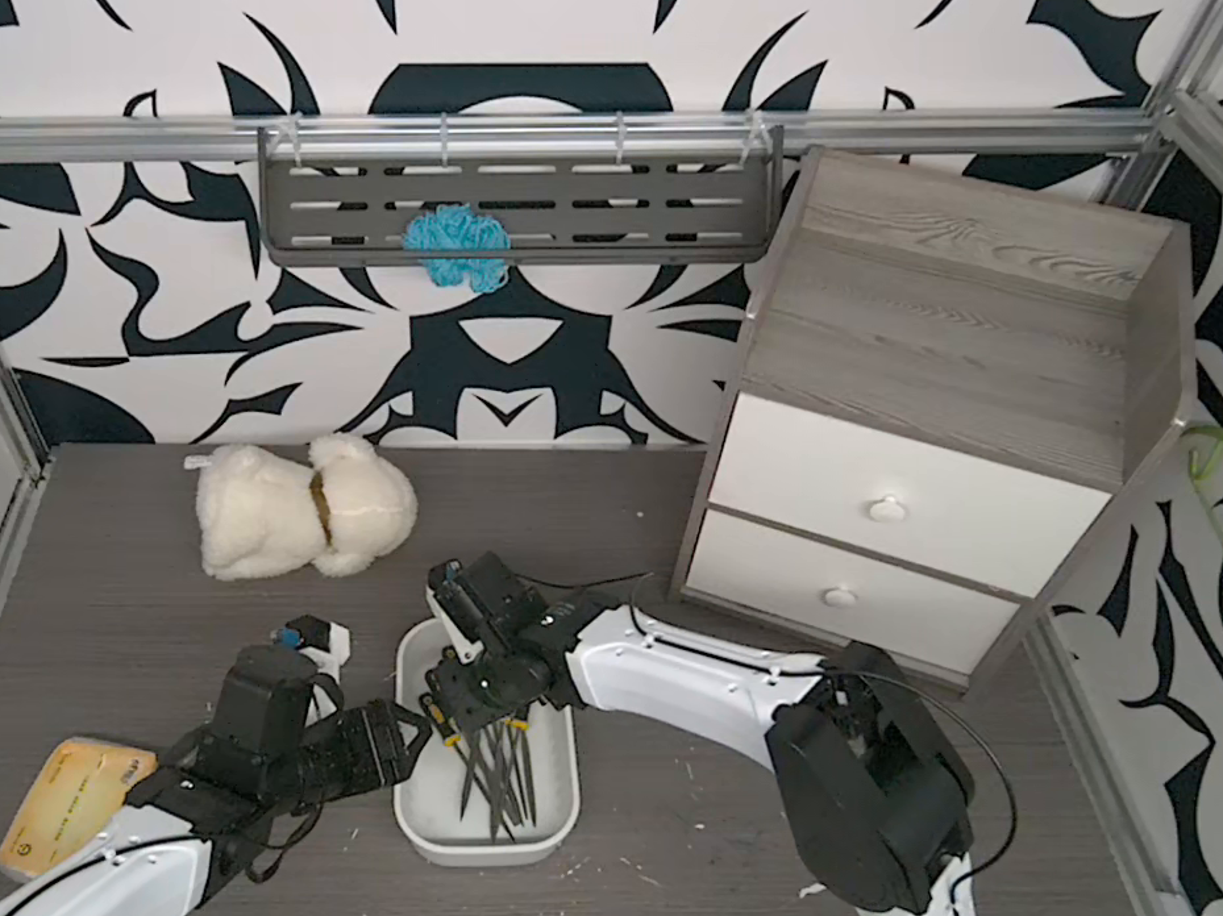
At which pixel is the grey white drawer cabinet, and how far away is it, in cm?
(937, 396), 83.2 cm
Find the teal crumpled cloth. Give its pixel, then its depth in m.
(445, 227), 0.923 m
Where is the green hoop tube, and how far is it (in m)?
(1206, 433), 0.873 m
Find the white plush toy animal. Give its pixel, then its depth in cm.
(261, 513), 101.0 cm
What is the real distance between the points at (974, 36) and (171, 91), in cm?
73.1
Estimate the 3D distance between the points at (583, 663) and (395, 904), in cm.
33.5
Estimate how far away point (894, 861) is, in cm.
54.1
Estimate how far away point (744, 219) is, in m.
0.964
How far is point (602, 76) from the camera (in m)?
0.924
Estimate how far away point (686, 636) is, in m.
0.654
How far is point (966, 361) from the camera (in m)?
0.860
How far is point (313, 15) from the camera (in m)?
0.873
